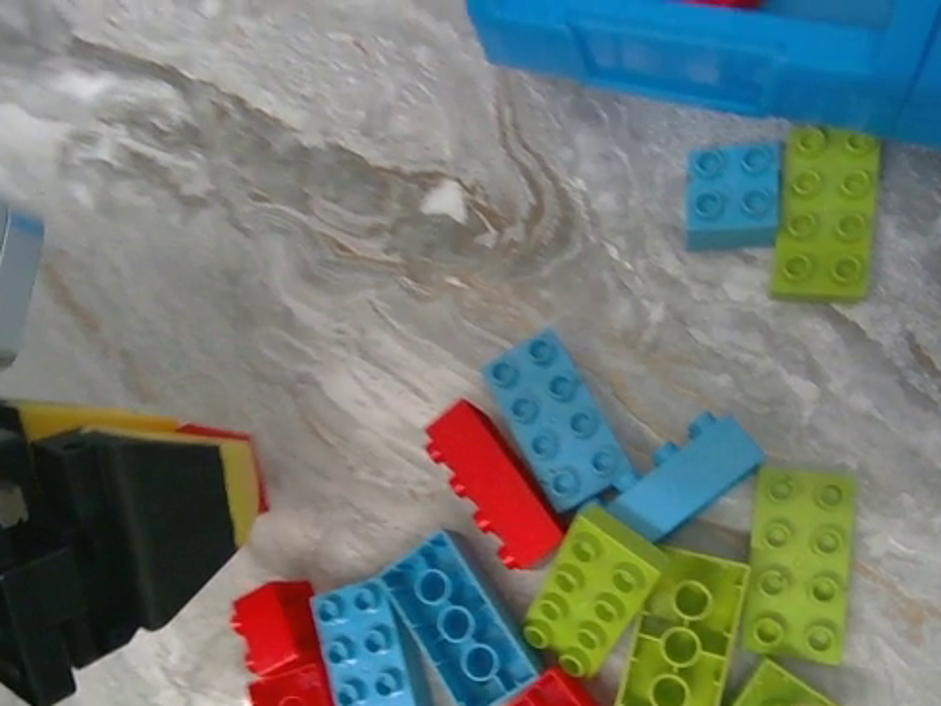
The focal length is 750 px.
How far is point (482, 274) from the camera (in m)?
0.31
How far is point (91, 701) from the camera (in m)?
0.34
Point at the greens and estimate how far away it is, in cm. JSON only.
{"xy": [801, 568], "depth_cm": 25.3}
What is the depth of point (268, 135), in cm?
35.7
